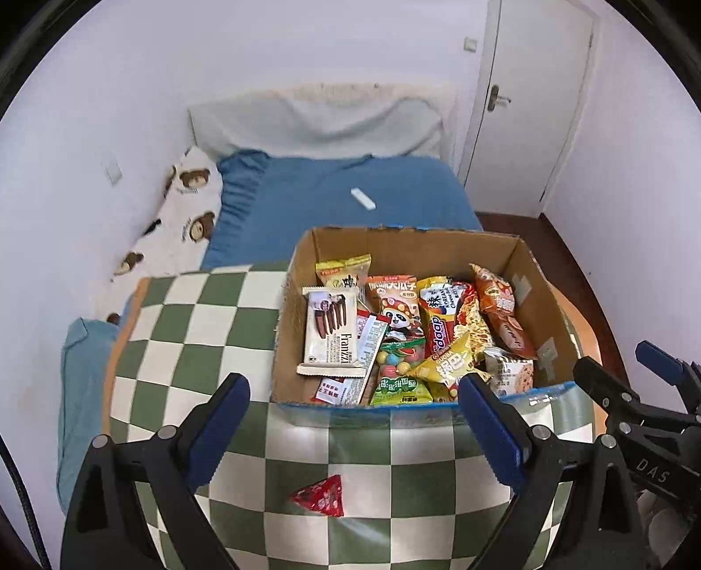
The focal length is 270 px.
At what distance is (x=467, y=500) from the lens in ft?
0.730

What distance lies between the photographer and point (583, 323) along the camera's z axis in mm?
318

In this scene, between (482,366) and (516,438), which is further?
(482,366)

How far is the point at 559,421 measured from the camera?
0.249 m

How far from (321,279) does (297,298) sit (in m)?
0.082

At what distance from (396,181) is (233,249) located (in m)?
0.859

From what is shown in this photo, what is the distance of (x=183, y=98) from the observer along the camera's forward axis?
40.24 inches

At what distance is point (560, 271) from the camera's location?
1528 mm

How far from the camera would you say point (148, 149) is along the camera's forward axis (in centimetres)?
86.5

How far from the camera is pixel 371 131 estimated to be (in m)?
1.361

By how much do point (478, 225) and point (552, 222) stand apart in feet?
4.180

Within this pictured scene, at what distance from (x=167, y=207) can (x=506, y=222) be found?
2.163 metres

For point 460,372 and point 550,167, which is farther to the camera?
point 550,167

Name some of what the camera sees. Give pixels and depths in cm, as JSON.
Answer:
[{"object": "white door", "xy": [528, 107], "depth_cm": 121.5}, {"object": "blue sheet", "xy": [350, 183], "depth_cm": 128.6}, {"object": "open cardboard box", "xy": [395, 247], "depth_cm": 39.1}, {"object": "white Franzzi biscuit pack", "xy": [331, 336], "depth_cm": 32.7}, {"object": "bear-print pillow", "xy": [187, 209], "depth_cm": 97.4}, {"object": "small red triangular packet", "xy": [318, 500], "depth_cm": 23.3}]

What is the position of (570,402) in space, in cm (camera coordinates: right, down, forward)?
(30.2, 15.7, 25.7)

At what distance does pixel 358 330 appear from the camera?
338mm

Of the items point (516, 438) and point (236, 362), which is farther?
point (236, 362)

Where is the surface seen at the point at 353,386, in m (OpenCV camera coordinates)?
(0.004, 0.119, 0.306)
